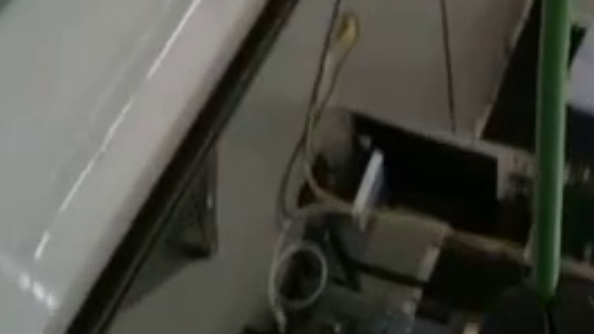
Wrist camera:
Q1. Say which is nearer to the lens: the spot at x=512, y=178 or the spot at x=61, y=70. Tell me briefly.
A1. Closer: the spot at x=61, y=70

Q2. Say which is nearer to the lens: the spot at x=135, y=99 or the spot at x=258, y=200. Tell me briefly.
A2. Closer: the spot at x=135, y=99

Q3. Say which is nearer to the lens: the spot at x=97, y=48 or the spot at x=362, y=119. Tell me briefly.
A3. Closer: the spot at x=97, y=48

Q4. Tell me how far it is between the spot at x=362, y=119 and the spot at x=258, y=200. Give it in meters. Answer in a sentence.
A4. It comes to 0.930 m.

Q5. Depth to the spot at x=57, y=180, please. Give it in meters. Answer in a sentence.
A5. It's about 0.513 m away.

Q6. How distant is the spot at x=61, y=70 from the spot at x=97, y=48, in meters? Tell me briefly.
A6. Around 0.035 m.

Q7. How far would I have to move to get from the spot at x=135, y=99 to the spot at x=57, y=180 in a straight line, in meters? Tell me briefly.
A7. About 0.087 m apart.

